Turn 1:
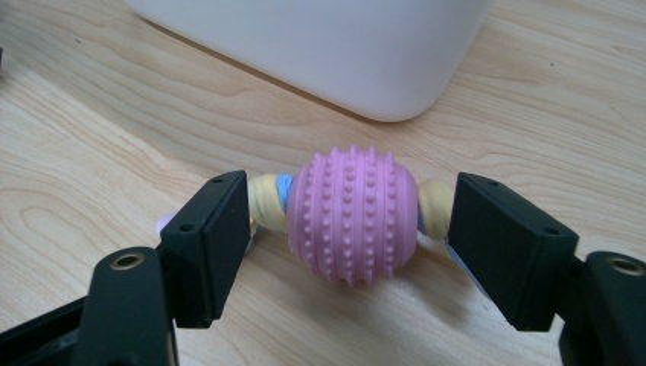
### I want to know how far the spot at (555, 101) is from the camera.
About 0.209m.

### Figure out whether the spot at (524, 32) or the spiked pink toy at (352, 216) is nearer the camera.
The spiked pink toy at (352, 216).

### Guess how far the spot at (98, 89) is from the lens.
About 0.215m.

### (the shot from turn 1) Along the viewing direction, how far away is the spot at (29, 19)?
About 0.250m.

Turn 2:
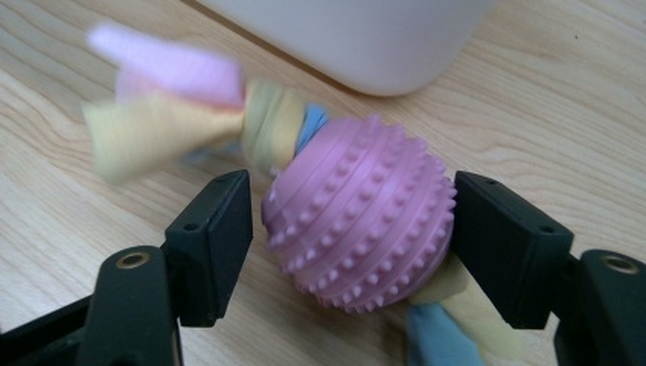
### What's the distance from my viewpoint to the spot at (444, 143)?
About 0.149m.

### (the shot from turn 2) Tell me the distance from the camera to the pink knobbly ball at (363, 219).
About 0.076m.

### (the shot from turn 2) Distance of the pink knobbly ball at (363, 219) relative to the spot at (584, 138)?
About 0.148m.

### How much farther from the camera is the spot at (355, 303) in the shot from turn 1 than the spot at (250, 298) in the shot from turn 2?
0.031m.

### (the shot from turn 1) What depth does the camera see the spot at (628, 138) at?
About 0.194m.

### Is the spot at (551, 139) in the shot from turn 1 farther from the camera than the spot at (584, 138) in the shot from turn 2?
Yes.

